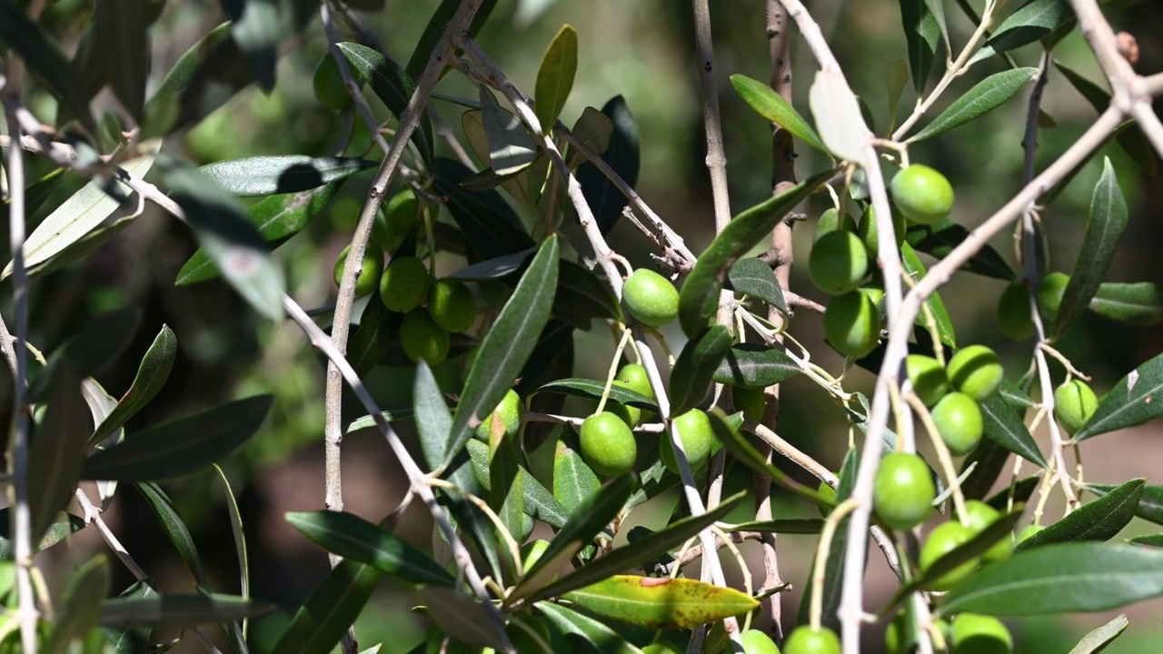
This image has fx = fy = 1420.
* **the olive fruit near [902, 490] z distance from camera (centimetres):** 31.1
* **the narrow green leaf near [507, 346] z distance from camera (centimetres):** 38.4
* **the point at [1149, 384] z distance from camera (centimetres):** 46.6
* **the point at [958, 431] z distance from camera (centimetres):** 34.3
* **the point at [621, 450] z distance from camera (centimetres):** 42.4
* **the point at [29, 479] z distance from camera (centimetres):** 32.8
